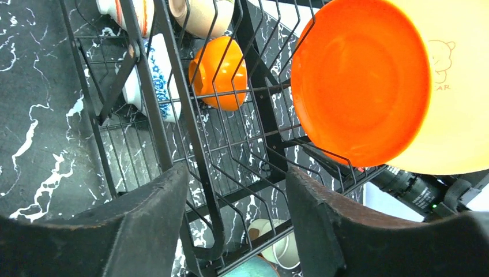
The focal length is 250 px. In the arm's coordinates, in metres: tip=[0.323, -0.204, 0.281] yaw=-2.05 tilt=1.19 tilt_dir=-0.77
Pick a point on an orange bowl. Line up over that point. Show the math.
Orange bowl: at (360, 73)
Where the gripper would land: (130, 184)
Offset right in the picture ≈ 0.116 m
Offset up in the picture ≈ 0.089 m
Picture right, in the arm's axes = (cos(yaw), sin(yaw)) = (cos(-2.05), sin(-2.05)) = (-0.461, -0.887)
Picture up, in the arm's axes = (-sin(yaw), cos(yaw)) = (0.887, -0.461)
Move = offset right × picture right + offset up × picture up = 0.116 × (-0.461, -0.887) + 0.089 × (0.887, -0.461) = (0.025, -0.144) m
Goal = tip + move = (0.323, -0.204) + (0.025, -0.144) = (0.348, -0.348) m
Length of the move = √(0.025² + (-0.144)²) = 0.146 m
Lined up before moving (within 0.02 m)? 0.146 ≥ 0.02, so no
